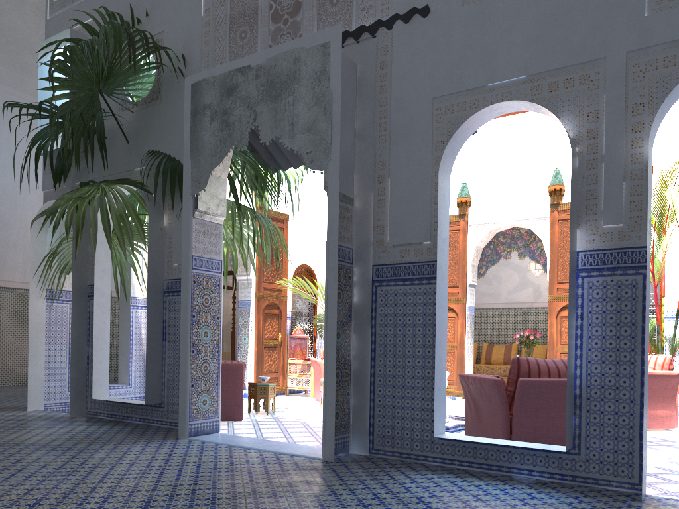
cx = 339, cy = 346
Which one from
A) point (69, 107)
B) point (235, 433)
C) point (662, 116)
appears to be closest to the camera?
point (662, 116)

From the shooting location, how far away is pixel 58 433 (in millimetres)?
3940

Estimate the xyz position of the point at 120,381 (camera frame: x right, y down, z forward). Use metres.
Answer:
(-2.33, 0.38, 6.19)

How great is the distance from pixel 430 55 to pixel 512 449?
2.16 metres

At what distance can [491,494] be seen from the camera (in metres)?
2.53

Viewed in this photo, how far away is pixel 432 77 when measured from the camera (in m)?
3.16

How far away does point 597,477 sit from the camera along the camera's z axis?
269 centimetres

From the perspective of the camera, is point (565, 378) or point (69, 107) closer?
point (565, 378)

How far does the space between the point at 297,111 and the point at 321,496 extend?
7.09ft

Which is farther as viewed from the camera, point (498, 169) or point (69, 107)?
point (498, 169)

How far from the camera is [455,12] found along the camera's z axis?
309cm

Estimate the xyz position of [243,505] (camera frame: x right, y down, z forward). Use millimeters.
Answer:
(-380, 627, 2287)

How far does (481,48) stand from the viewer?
3014 millimetres

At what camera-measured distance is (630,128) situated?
8.62ft

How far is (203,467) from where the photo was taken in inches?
117

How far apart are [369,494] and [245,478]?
619 millimetres

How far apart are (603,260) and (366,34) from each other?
1926mm

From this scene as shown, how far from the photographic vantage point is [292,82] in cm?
333

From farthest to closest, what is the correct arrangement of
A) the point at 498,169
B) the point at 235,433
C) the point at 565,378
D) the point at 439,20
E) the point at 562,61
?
1. the point at 498,169
2. the point at 235,433
3. the point at 565,378
4. the point at 439,20
5. the point at 562,61

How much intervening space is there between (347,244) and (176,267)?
61.2 inches

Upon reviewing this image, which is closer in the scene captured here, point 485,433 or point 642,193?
point 642,193

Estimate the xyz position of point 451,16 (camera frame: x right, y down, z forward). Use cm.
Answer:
(60, -176, 311)

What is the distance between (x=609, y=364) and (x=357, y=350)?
137 cm
